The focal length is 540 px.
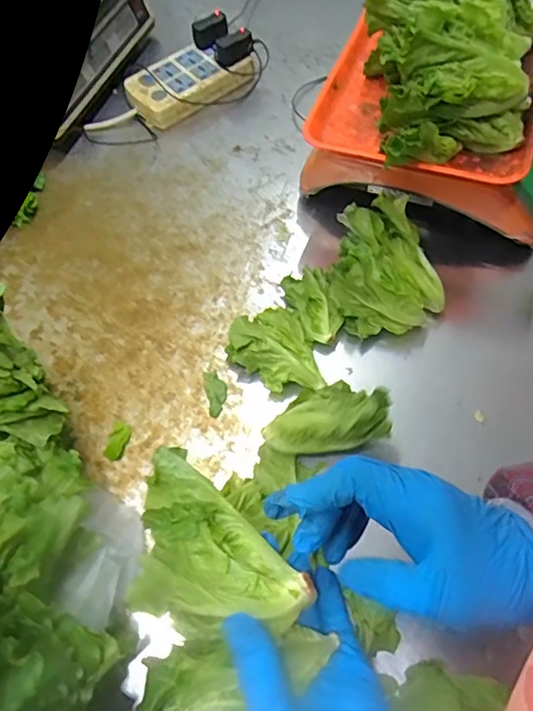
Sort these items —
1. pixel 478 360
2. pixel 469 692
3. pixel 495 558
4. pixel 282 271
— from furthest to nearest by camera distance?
pixel 282 271
pixel 478 360
pixel 469 692
pixel 495 558

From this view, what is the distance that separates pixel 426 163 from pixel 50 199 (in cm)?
48.9

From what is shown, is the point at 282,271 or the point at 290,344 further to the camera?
the point at 282,271

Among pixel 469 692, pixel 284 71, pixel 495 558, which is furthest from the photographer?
pixel 284 71

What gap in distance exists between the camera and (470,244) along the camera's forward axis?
2.103ft

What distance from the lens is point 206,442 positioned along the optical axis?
0.542 m

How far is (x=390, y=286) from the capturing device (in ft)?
1.794

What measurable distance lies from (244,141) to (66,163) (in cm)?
25.3

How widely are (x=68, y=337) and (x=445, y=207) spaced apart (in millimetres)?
455

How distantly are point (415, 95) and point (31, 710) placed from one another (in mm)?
573

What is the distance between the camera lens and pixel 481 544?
286mm

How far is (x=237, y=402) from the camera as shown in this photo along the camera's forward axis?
563 mm

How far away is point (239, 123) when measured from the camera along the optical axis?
77.8 centimetres

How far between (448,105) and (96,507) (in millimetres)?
500

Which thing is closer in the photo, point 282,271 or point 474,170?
point 474,170

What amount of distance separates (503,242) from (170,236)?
1.308 ft

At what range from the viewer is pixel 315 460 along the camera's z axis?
1.701ft

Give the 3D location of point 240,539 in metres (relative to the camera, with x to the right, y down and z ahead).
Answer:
(-0.016, 0.111, 0.327)

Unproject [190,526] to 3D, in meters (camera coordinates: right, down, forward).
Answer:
(-0.046, 0.103, 0.325)

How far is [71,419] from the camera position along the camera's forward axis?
568 mm

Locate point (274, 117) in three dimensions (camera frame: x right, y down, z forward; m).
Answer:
(0.011, -0.341, 0.771)

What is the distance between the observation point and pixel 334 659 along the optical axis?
324 mm

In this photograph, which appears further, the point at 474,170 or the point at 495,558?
the point at 474,170
